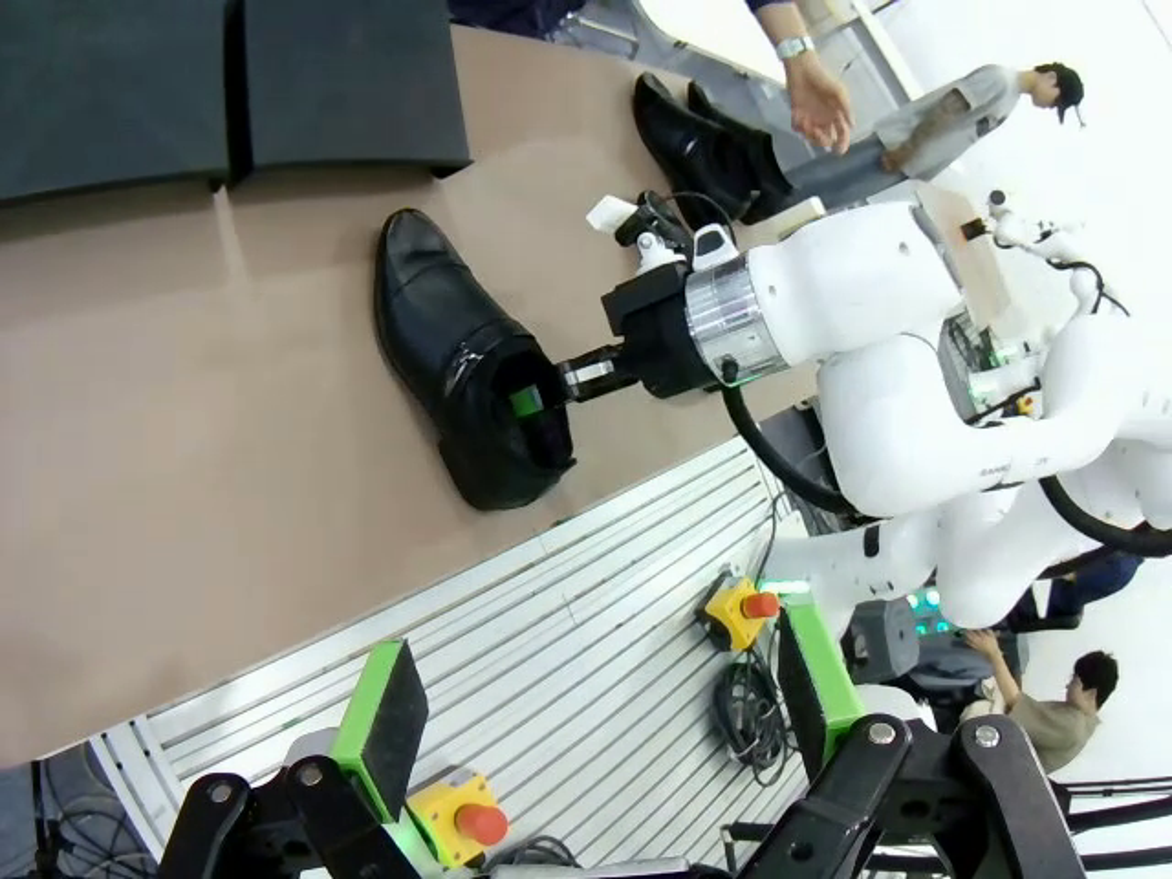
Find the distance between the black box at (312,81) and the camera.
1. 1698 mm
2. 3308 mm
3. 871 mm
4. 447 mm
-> 4
